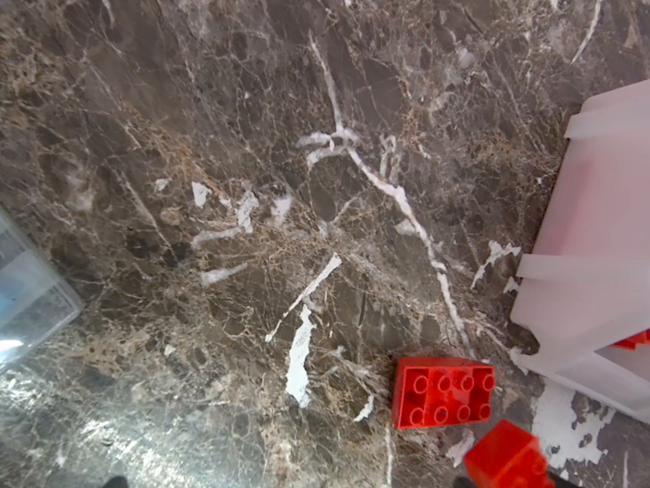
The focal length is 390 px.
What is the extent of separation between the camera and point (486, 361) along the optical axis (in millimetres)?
253

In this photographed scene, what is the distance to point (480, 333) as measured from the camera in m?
0.250

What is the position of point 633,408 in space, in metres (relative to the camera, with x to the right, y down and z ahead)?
(0.198, 0.101, 0.264)

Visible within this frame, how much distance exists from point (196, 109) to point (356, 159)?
3.24 inches

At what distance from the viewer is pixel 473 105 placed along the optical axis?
0.792 feet

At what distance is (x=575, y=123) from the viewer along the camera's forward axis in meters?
0.265

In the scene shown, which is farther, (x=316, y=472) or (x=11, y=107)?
(x=316, y=472)

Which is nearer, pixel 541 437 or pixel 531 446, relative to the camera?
pixel 531 446

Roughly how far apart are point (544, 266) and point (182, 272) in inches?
8.15

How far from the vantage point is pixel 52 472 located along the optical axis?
0.146m

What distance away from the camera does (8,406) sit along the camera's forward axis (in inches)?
5.49

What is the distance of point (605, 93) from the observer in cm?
26.5

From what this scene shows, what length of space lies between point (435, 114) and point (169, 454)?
0.215 metres

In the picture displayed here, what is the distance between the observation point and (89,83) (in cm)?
15.2

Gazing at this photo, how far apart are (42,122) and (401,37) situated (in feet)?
0.574

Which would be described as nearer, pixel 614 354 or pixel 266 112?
pixel 266 112

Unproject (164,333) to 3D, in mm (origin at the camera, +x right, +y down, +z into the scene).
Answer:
(-73, 38, 166)

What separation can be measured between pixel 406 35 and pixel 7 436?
25.7 cm

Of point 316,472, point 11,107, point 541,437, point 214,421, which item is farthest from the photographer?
point 541,437

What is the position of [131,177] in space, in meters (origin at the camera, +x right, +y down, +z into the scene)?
(-0.083, -0.026, 0.160)

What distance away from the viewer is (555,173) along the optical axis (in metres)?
0.274

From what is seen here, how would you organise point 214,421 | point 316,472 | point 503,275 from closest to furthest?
point 214,421 < point 316,472 < point 503,275

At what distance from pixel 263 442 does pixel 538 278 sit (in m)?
0.183
